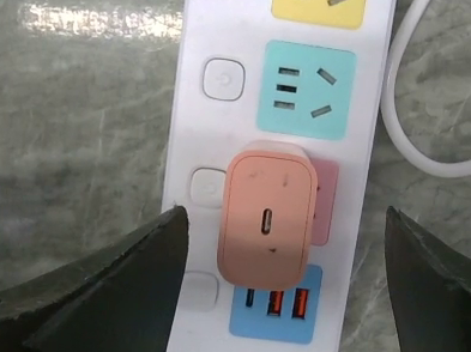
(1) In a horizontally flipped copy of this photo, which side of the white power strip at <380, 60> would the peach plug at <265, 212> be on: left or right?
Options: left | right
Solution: right
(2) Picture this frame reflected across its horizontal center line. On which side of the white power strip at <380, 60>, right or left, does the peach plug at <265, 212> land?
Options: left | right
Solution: left
